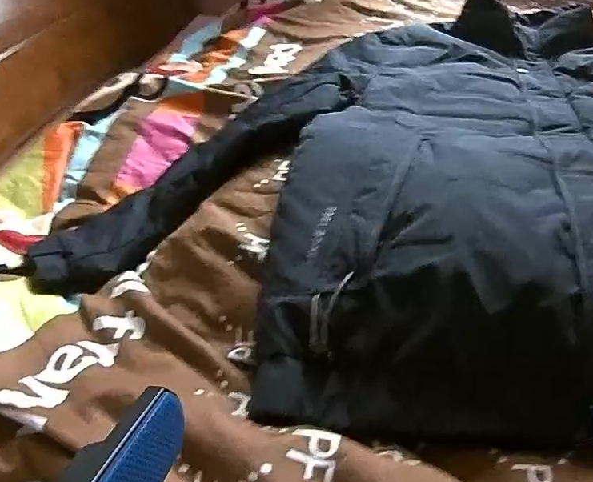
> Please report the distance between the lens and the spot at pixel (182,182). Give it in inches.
20 inches
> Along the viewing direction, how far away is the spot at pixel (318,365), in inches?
12 inches
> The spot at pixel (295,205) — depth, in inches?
15 inches
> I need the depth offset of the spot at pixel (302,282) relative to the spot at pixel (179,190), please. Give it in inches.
-7 inches
